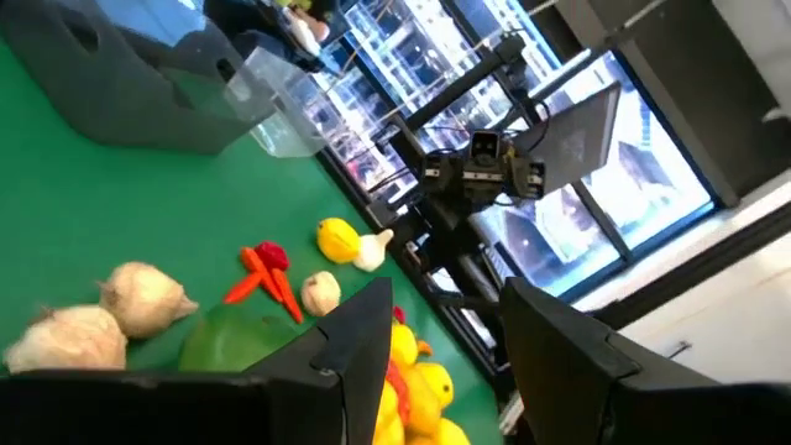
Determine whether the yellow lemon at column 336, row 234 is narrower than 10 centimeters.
Yes

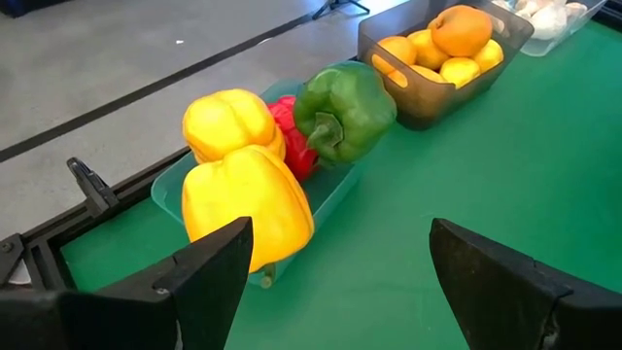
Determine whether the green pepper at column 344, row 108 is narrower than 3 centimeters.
No

